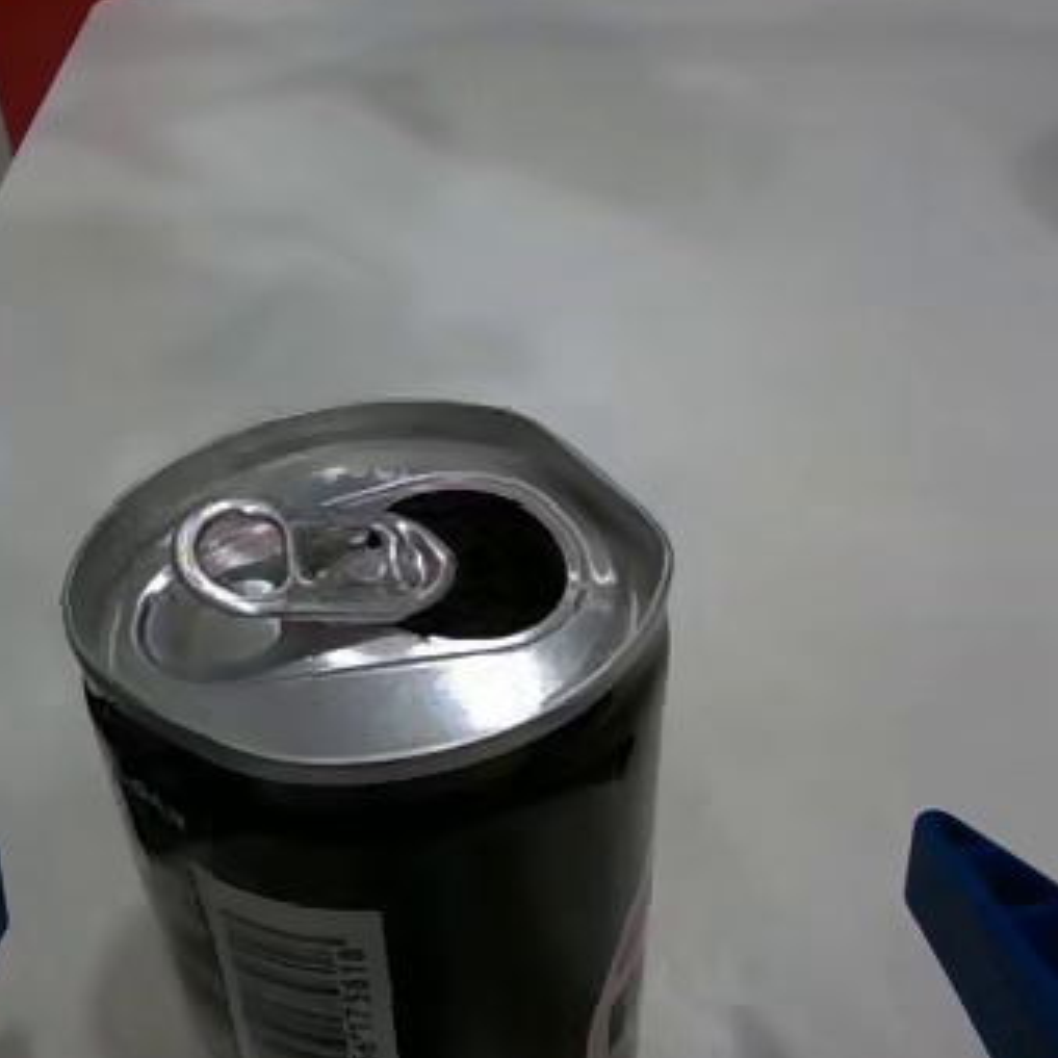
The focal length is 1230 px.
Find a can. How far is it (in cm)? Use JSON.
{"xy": [385, 766], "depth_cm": 8.7}
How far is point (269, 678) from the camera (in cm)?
9.5
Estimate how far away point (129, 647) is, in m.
0.10
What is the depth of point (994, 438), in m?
0.31
